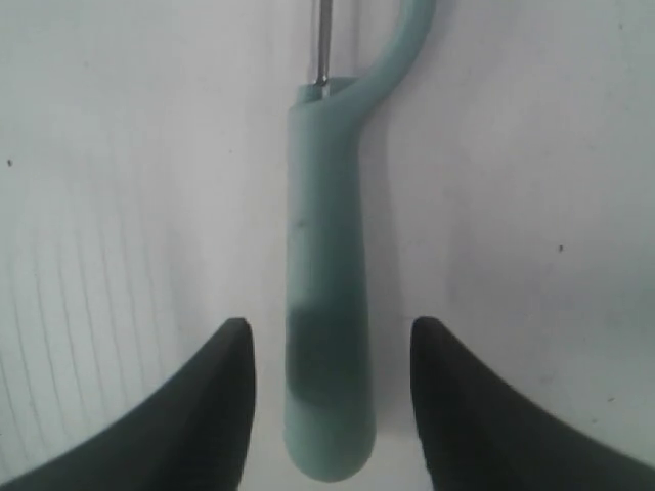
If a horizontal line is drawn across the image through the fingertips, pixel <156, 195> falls above it.
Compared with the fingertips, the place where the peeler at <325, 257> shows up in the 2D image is higher.
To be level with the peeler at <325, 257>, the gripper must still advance 1 cm.
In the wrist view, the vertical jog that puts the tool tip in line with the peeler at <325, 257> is 2 cm up.
